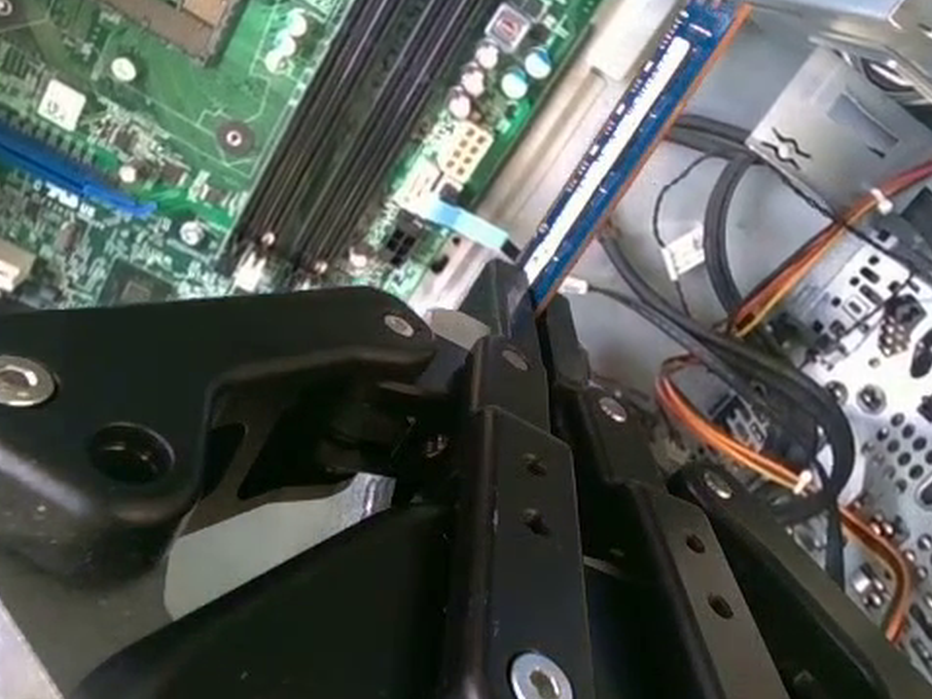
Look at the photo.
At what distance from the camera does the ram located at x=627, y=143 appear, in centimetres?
About 14.5 centimetres from the camera.
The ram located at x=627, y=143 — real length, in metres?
About 0.063 metres, I think.
